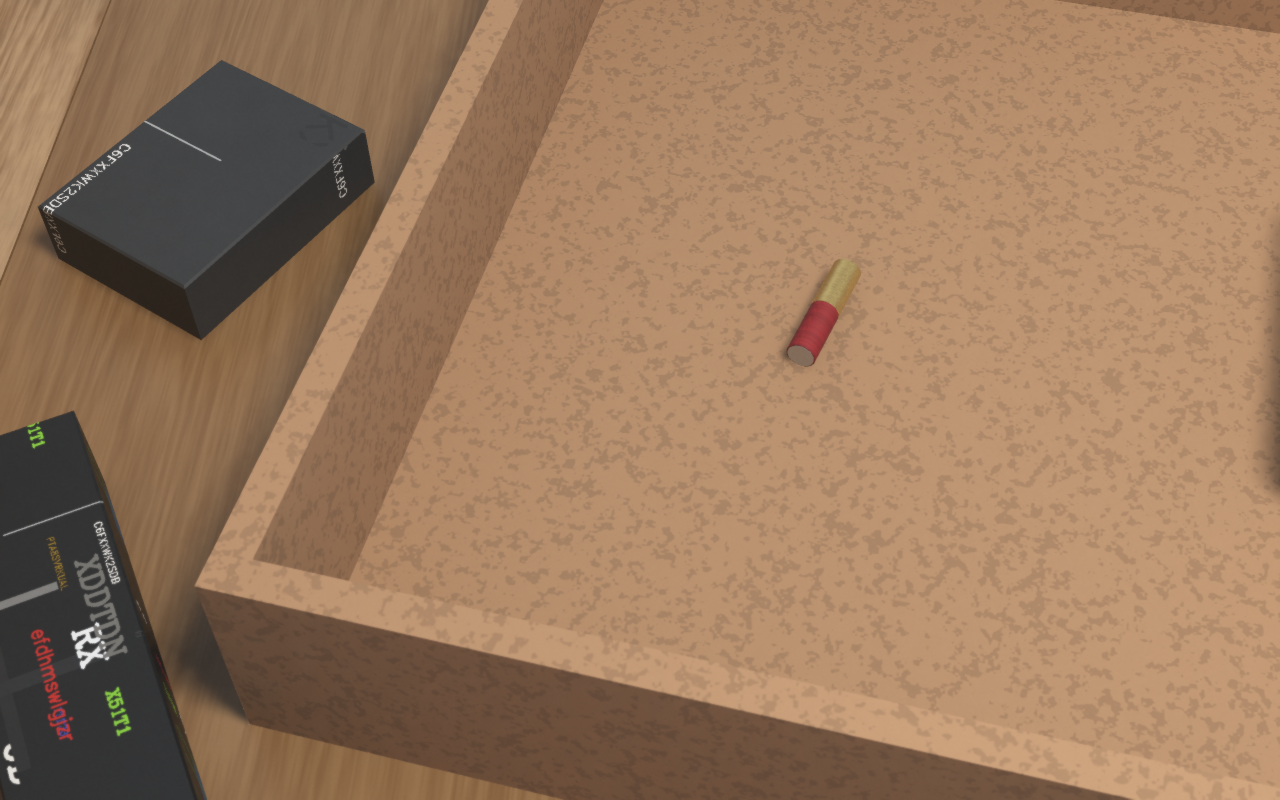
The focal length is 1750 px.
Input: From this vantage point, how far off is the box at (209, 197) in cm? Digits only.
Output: 61.5
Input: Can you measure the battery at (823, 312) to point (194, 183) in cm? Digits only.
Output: 22.7
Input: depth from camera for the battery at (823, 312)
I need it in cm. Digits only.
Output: 59.5
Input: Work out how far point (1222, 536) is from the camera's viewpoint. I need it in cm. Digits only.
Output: 54.7
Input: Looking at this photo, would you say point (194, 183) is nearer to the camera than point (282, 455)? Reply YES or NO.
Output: NO
